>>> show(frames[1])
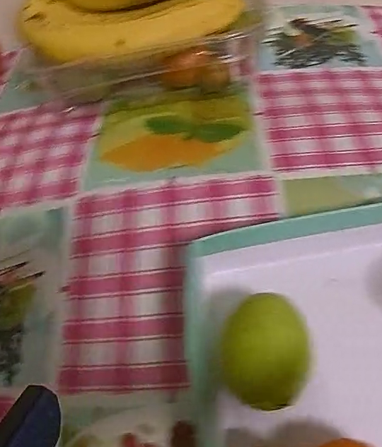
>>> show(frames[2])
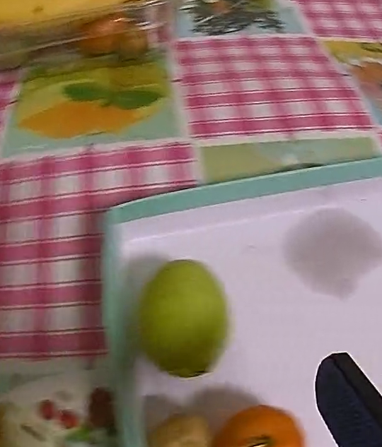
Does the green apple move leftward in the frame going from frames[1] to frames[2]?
Yes.

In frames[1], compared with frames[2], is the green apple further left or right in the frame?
Right.

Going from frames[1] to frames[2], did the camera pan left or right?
Right.

